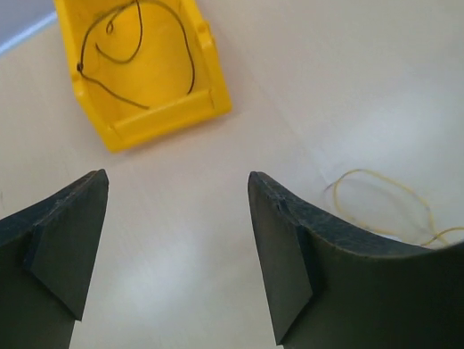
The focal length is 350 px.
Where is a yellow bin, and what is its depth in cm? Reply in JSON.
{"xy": [147, 78], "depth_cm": 36.2}
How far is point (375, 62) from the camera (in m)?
0.327
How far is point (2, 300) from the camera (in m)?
0.071
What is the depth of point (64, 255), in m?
0.104
